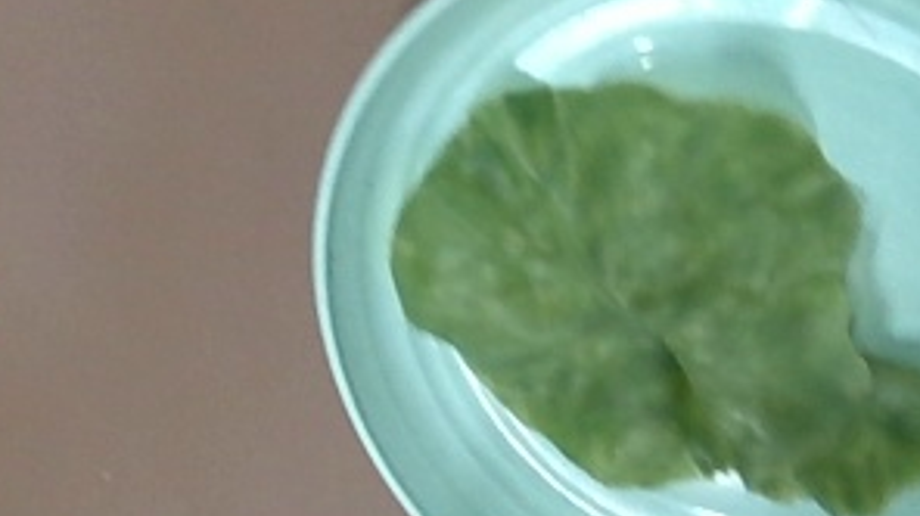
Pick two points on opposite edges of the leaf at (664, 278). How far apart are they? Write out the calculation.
True size: about 12.7 cm
Opposite edges: (479, 106), (896, 493)
Size in pixels = sqrt((896 - 479)^2 + (493 - 106)^2) = 569 px
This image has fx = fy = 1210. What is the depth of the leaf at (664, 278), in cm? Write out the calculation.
Distance = focal length * true size / size in pixels = 1210 * 12.7 / 569 = 27.0 cm
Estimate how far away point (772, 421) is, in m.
0.270
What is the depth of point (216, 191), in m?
0.343
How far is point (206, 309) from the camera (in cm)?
36.0
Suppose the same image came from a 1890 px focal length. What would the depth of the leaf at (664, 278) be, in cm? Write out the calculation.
Distance = focal length * true size / size in pixels = 1890 * 12.7 / 569 = 42.2 cm
